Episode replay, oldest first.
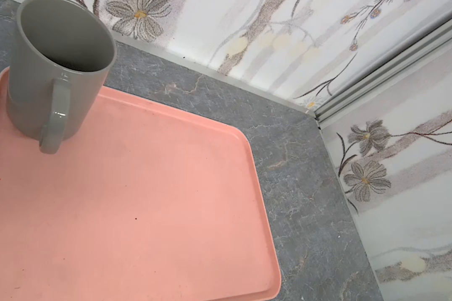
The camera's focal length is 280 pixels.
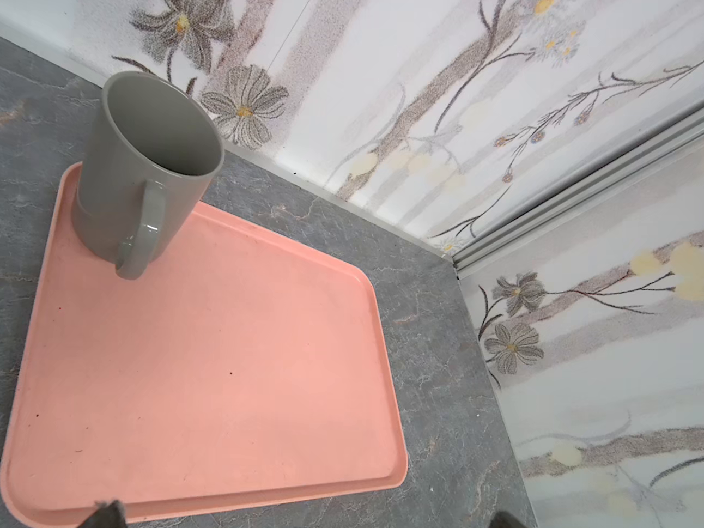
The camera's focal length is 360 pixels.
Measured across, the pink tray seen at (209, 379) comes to 38.2 cm.
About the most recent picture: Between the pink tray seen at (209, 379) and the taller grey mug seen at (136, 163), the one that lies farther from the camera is the pink tray.
